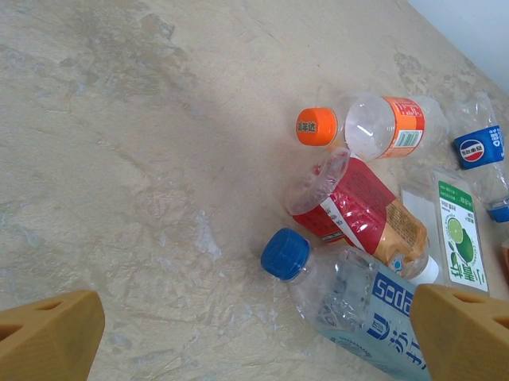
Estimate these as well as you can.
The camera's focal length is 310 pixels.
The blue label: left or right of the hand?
Right, judging by the image.
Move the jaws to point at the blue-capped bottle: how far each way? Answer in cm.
Adjust 5.5 cm to the right and 7.4 cm down.
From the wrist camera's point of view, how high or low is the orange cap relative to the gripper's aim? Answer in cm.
1.1 cm up.
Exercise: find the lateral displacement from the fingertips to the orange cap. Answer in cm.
Best guess: 4.8 cm to the right.
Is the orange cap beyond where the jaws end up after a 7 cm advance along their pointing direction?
Yes
